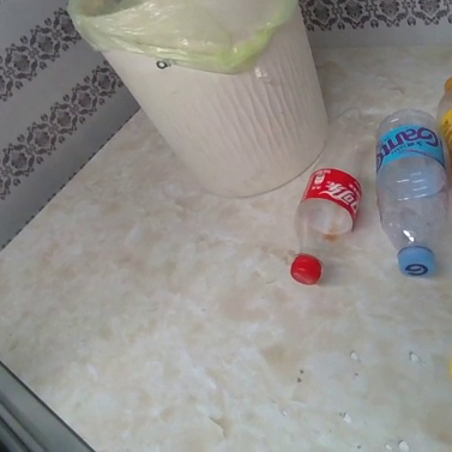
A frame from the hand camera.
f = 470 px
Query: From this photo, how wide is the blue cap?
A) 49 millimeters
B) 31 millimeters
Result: B
